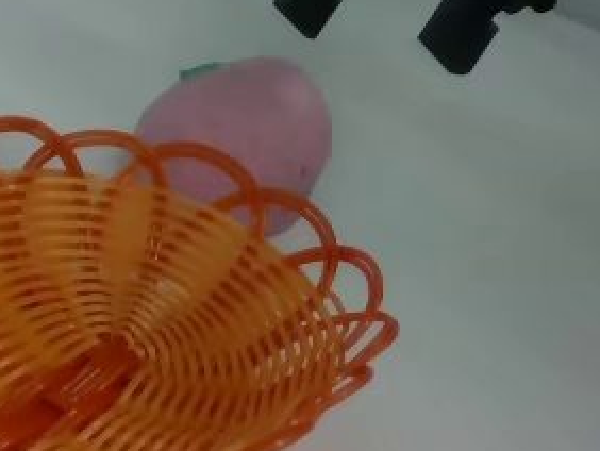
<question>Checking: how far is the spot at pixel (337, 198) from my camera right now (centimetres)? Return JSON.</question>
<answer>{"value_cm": 48}</answer>
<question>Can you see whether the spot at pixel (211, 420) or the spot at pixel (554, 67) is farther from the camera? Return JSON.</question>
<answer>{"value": "spot at pixel (554, 67)"}</answer>
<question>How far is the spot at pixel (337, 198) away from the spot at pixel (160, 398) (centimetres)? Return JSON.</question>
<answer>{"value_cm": 18}</answer>
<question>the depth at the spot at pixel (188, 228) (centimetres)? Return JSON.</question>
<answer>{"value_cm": 34}</answer>
